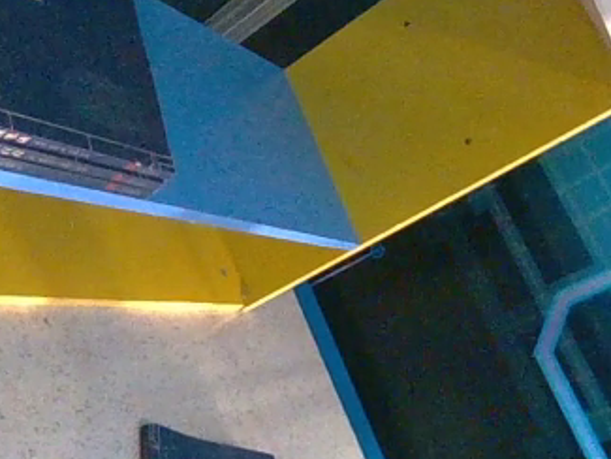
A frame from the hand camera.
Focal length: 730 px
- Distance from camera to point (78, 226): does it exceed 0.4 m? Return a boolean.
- True
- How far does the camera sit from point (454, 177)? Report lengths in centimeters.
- 65.3 cm.
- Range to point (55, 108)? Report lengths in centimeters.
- 34.3 cm.
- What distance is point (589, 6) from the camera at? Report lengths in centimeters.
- 50.0 cm.
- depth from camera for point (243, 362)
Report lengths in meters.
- 0.697 m.
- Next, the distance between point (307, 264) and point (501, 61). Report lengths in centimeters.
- 25.2 cm.
